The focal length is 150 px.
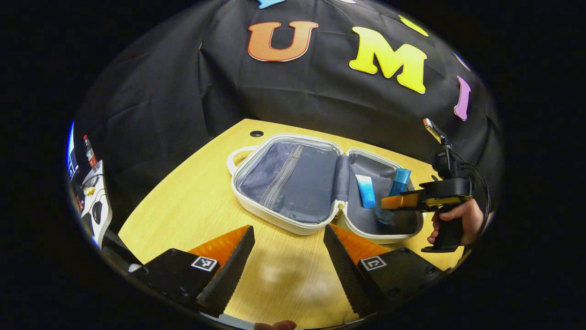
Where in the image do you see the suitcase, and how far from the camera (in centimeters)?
[275, 216], 22.3 centimeters

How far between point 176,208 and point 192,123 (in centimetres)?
54.5

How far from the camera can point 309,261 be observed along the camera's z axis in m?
0.20

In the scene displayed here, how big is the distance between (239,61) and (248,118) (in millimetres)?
333

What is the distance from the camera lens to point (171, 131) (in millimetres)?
514

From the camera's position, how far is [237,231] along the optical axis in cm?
12.1

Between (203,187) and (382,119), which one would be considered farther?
(382,119)

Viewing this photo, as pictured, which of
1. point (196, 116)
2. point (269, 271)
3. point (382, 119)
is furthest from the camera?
point (196, 116)

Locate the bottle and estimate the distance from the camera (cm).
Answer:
(394, 193), 25.8 cm

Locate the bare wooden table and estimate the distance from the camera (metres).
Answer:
(183,216), 0.233 metres

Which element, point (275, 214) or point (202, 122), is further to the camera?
point (202, 122)

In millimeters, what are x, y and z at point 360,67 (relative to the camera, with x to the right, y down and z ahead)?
(261, -428, 386)

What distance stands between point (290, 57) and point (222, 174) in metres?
0.55

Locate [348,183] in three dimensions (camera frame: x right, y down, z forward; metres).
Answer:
(0.114, 0.038, 0.280)

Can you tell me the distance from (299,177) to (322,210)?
9.9 centimetres

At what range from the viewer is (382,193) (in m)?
0.35

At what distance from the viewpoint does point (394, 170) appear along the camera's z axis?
1.221ft

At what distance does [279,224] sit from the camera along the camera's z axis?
23.9 cm

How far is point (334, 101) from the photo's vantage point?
0.51 meters

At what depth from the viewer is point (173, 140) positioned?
543 mm

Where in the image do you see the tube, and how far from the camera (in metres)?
(366, 191), 0.328 metres
